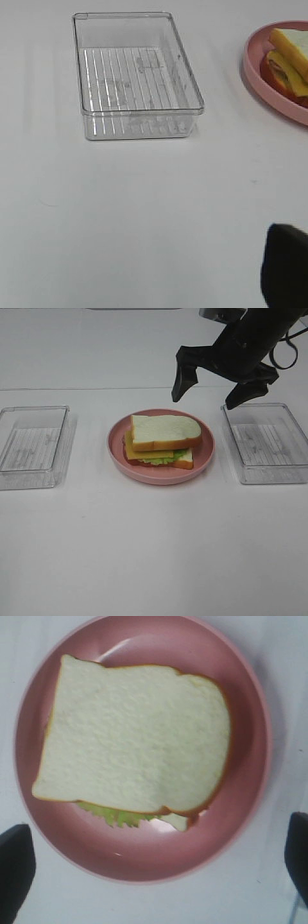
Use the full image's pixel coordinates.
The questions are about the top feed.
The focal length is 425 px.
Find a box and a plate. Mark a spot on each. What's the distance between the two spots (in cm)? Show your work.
Box: at (136, 74), depth ≈ 56.1 cm
Plate: at (256, 74), depth ≈ 53.2 cm
Gap across the image ≈ 14.6 cm
Depth gap = 56.1 - 53.2 = 2.9 cm
Straight-line distance = √(gap across the image² + depth gap²) = √(14.6² + 2.9²) = 14.9 cm
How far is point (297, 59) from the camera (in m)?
0.51
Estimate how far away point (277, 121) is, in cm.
51.7
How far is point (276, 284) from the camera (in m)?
0.11
